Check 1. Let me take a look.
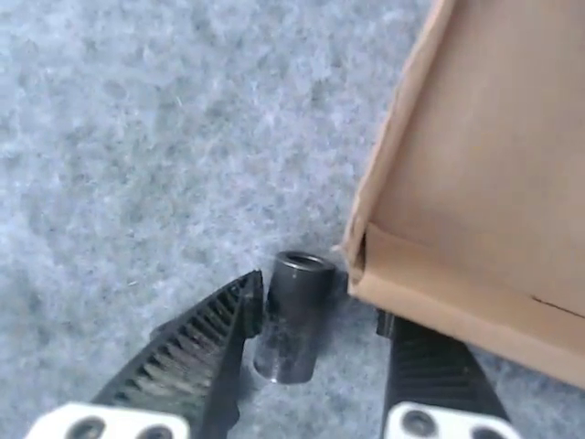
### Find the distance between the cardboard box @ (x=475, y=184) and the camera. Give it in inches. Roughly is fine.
5 inches

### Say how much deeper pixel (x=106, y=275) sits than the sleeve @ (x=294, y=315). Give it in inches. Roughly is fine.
1 inch

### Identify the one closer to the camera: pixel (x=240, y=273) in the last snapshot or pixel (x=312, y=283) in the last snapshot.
pixel (x=312, y=283) in the last snapshot

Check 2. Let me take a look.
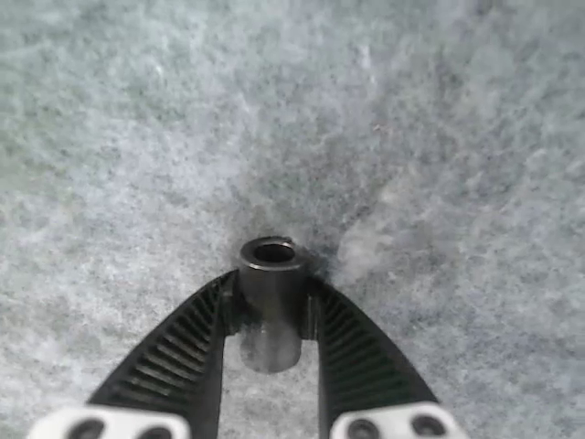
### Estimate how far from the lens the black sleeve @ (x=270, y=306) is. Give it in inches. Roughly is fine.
4 inches

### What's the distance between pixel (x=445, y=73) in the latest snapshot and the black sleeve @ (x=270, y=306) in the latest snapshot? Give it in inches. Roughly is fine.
3 inches

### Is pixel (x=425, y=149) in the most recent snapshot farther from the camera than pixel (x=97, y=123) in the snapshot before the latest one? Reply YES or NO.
NO

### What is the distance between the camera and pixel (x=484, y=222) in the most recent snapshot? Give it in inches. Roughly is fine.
4 inches

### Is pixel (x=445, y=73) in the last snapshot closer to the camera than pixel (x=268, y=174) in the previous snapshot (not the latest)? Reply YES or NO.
YES

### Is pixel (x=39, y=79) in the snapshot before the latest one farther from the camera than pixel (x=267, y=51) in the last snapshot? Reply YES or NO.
YES

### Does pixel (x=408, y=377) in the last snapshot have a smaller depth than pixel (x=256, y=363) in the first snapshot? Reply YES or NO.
YES

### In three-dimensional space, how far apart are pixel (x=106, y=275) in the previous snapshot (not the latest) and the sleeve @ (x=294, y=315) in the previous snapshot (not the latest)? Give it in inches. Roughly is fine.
3 inches

